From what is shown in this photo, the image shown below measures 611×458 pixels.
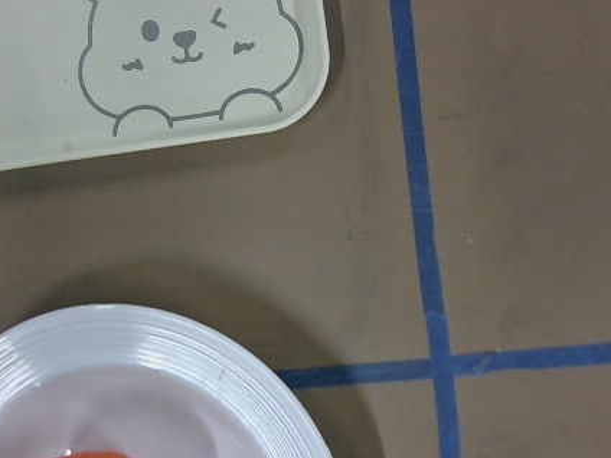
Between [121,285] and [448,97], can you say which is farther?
[121,285]

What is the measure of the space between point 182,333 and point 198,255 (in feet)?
0.15

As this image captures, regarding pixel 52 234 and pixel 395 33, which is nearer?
pixel 395 33

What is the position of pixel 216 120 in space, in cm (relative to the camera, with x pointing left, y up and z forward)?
(4.4, 5.4, 33.5)

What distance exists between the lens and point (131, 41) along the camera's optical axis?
33.8 cm

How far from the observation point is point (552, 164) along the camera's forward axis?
1.045 feet

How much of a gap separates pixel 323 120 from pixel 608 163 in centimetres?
13.5

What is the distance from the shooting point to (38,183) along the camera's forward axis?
348 millimetres

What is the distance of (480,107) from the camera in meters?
0.32

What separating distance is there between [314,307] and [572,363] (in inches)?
4.93

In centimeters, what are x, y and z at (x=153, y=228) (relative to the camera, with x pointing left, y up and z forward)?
(7.8, 0.0, 34.2)

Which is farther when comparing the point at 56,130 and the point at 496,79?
the point at 56,130

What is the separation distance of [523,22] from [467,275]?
12.2 centimetres

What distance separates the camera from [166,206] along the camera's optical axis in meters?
0.34

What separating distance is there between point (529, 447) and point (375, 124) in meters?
0.17

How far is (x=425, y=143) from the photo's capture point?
1.067ft

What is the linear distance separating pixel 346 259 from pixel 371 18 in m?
0.12

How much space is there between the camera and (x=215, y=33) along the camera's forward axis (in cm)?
33.3

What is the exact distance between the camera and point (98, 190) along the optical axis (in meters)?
0.34

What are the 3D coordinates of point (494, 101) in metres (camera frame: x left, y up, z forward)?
(-0.090, 0.060, 0.321)

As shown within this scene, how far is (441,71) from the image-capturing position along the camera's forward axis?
32.3 centimetres
